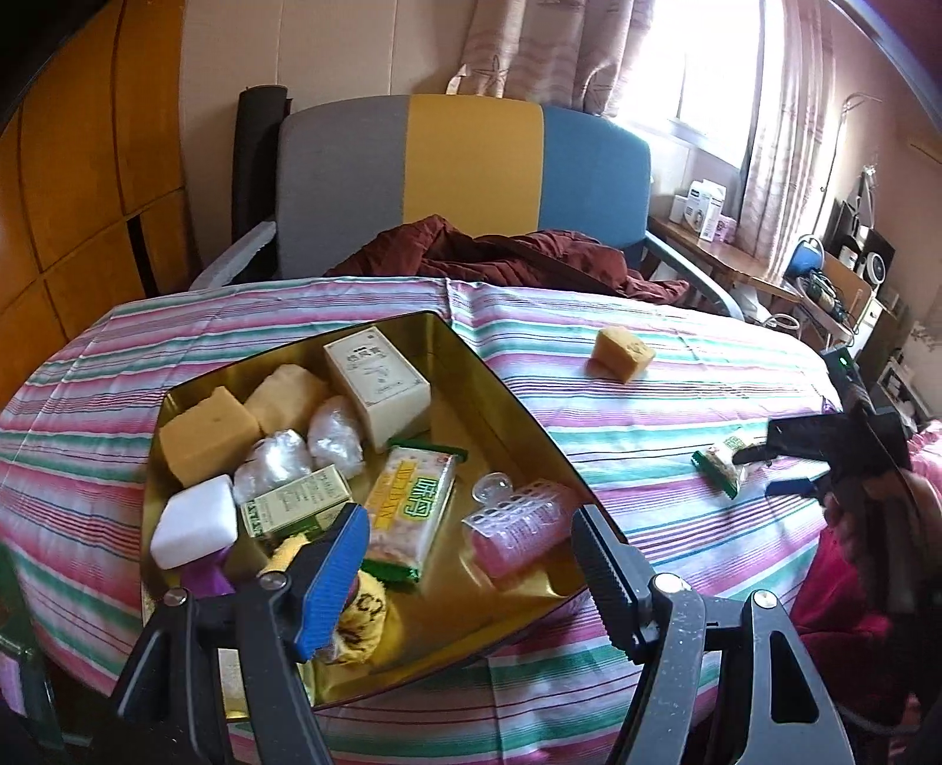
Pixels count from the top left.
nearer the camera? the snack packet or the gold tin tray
snack packet
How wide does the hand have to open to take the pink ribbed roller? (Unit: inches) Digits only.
2.2
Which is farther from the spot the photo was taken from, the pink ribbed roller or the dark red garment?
dark red garment
